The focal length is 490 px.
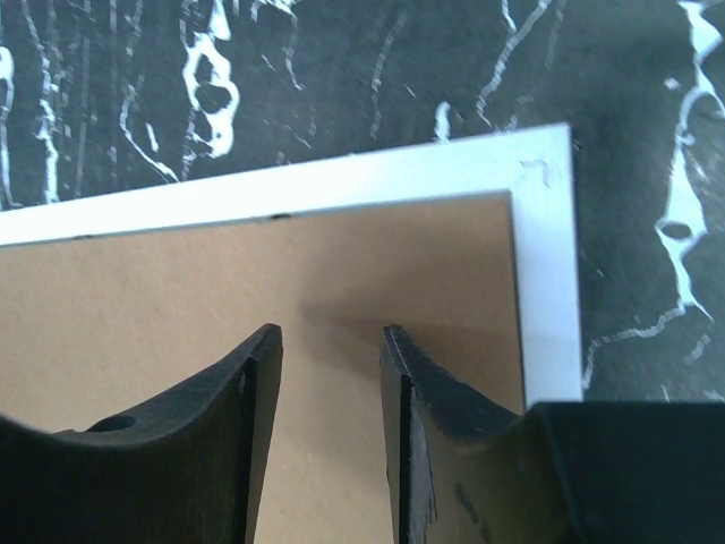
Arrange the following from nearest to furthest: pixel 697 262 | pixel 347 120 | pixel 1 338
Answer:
1. pixel 697 262
2. pixel 347 120
3. pixel 1 338

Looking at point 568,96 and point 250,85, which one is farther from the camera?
point 250,85

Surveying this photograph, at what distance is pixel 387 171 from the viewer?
0.485 feet

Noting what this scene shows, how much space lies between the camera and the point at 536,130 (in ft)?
0.42

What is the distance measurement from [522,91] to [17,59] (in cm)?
22.4

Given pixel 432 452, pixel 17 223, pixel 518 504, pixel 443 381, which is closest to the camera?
pixel 518 504

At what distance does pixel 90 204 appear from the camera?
0.674 feet

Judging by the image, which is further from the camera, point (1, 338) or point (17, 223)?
point (1, 338)

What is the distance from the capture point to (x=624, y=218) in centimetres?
13.6

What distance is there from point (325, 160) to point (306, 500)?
0.13m

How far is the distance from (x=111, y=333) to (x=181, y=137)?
0.09 m

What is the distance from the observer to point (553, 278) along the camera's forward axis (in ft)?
0.45

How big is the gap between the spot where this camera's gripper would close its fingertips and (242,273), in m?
0.05

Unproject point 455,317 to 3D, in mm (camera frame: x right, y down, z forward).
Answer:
(28, 14, 148)

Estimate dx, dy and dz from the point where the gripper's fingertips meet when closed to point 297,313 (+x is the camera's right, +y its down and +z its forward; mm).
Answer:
(-12, -5, 22)

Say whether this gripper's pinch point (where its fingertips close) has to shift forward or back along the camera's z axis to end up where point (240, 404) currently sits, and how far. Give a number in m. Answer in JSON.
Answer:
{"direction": "back", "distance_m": 0.051}

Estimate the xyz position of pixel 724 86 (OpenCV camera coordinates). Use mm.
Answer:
(88, -45, 121)

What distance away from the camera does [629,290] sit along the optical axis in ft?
0.46

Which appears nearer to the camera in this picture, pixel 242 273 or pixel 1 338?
pixel 242 273

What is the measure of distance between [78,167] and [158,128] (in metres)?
0.05

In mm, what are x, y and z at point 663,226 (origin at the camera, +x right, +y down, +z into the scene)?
(81, -12, 132)

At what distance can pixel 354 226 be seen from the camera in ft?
0.51

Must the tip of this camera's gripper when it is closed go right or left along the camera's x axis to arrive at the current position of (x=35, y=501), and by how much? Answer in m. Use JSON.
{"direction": "left", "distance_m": 0.016}

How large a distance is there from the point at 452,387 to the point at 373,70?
10.6 centimetres

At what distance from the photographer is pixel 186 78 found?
18.5cm

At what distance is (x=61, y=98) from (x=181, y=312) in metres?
0.11

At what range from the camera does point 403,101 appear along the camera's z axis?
0.15 metres
